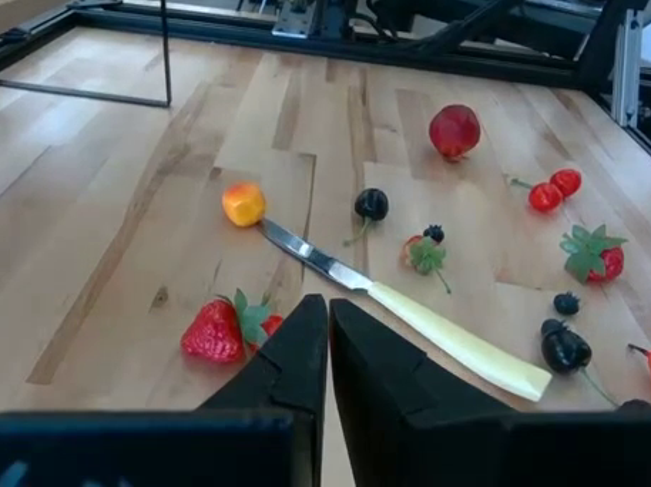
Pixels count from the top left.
Input: Adding atmospheric haze in post, where far objects fade toward gray, which of the red apple-like ball or the strawberry at column 211, row 339 would fade more toward gray?
Output: The red apple-like ball
Input: Going to the red apple-like ball after the strawberry at column 211, row 339, would the gripper head right or left?
Output: Right
Input: Which of the red apple-like ball or the strawberry at column 211, row 339 does not have the other one to its right, from the camera's view?
Output: The red apple-like ball
Input: Making a collage where they overlap and the real depth order is kept, which of the red apple-like ball or the strawberry at column 211, row 339 goes behind?
Output: The red apple-like ball
Input: If this photo were flipped upside down, would the strawberry at column 211, row 339 appear below the red apple-like ball?
Output: No
